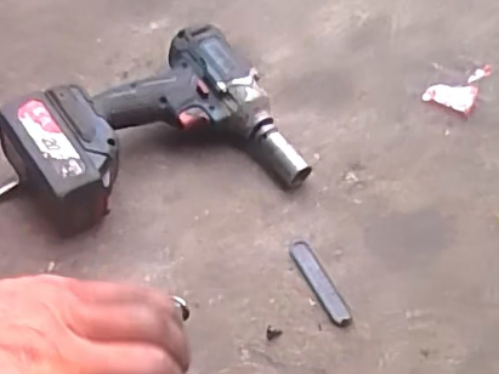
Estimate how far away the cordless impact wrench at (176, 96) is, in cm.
64.8
